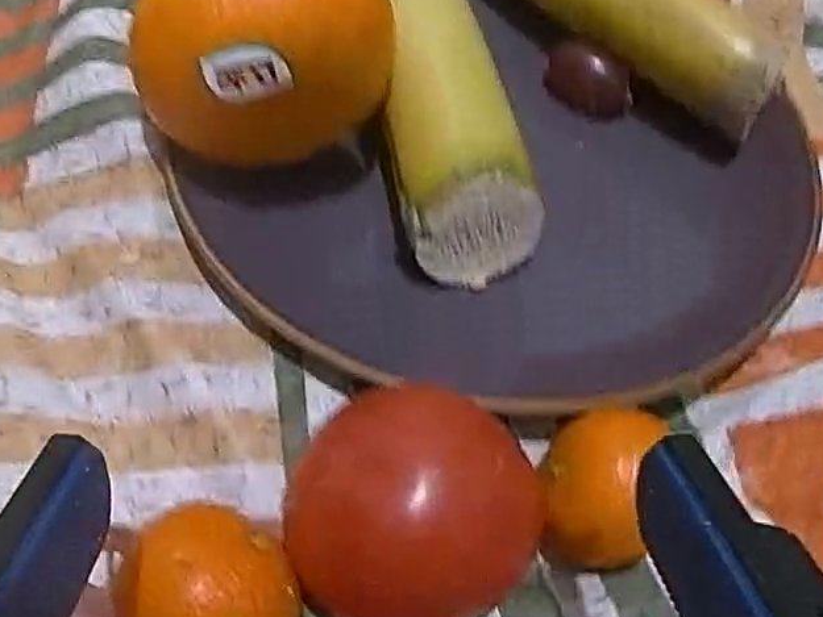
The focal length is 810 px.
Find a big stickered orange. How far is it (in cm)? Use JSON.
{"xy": [264, 40], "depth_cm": 17.3}
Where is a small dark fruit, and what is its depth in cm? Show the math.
Location: (589, 75)
Opposite edges: (547, 63), (630, 102)
Apparent span = sqrt((630 - 547)**2 + (102 - 63)**2) = 92 px
Real span ~ 2.9 cm
Distance from the camera = focal length * real span / apparent span = 810 * 2.9 / 92 = 25.5 cm
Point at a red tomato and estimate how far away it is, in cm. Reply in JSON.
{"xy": [411, 509], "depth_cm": 13.1}
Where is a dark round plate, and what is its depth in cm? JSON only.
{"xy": [612, 290], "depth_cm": 20.8}
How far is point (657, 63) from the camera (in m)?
0.228
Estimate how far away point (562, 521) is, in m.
0.154
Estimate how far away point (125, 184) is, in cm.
20.9
